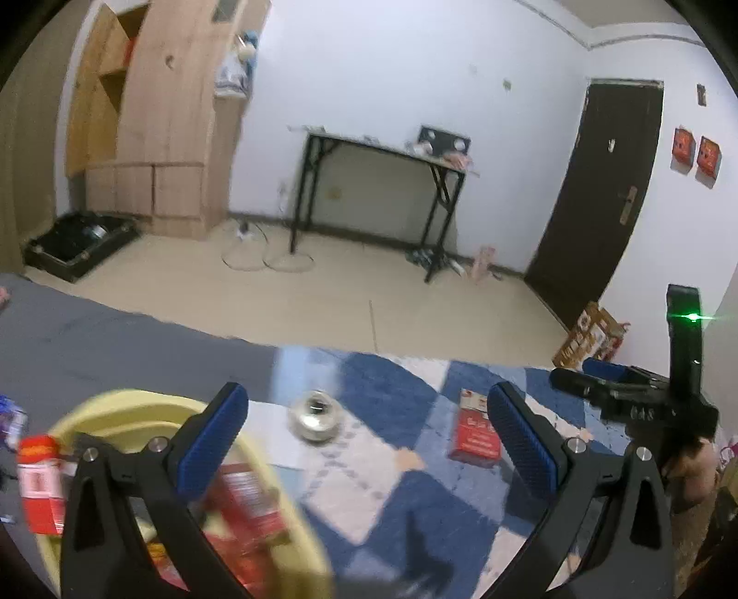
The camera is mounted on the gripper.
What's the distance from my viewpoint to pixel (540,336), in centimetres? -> 149.8 cm
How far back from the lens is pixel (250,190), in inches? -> 68.0 in
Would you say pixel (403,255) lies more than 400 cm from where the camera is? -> no
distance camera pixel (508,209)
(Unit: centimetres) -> 190.1 cm
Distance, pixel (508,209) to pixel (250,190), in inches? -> 74.3 in
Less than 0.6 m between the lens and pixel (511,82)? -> no
